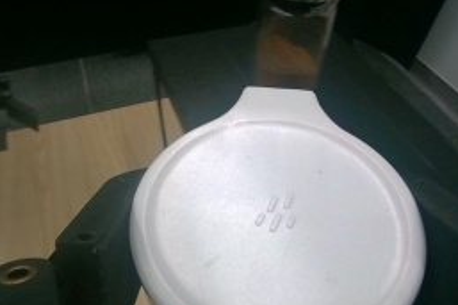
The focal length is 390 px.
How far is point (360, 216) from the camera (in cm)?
8.4
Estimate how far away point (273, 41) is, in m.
0.233
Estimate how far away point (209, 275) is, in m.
0.076
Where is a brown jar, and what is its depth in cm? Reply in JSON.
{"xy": [294, 24], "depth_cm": 22.0}
